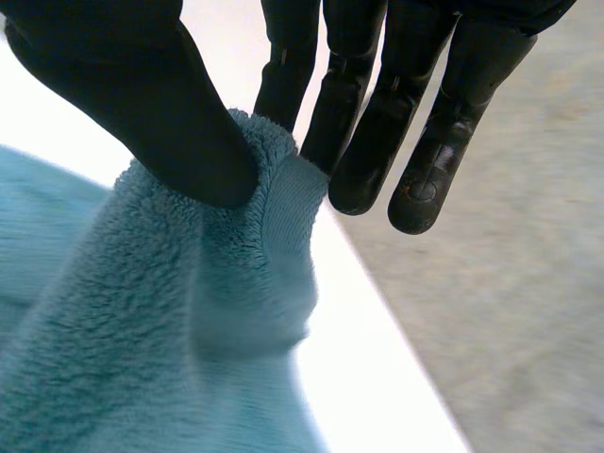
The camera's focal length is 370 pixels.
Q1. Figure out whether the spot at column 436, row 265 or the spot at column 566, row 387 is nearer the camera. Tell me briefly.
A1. The spot at column 566, row 387, I think.

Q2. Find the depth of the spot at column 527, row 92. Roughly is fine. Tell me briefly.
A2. About 55 cm from the camera.

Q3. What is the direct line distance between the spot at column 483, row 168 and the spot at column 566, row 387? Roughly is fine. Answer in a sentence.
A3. I'd say 31 cm.

